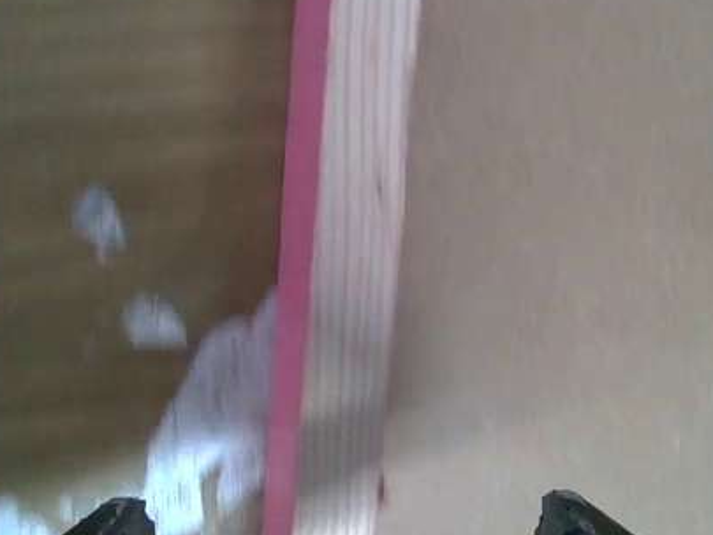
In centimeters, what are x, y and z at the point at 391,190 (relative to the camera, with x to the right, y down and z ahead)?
(0.5, -1.2, 10.8)

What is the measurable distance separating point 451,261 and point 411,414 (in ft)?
0.09

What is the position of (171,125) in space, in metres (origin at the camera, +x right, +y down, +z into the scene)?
(-0.030, -0.023, 0.110)

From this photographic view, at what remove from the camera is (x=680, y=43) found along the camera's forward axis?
5.40 inches

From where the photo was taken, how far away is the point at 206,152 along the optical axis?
4.43 inches

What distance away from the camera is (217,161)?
0.372 ft

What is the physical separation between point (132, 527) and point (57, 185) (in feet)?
0.17

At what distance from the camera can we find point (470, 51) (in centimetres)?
12.1

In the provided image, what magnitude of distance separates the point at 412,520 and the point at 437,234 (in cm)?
5.4

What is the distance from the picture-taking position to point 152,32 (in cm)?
10.7

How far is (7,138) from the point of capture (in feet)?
0.33

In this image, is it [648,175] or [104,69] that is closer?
[104,69]

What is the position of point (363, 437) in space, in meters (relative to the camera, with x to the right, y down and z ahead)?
(0.001, 0.028, 0.114)

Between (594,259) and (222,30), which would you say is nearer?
(222,30)

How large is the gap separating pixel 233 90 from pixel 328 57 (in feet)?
0.06

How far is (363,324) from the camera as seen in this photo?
11.1cm

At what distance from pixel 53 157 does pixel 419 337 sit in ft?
0.22

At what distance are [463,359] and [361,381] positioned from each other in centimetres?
2.4

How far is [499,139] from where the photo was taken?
0.12 metres

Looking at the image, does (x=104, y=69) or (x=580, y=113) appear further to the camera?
(x=580, y=113)

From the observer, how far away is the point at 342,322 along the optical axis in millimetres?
109
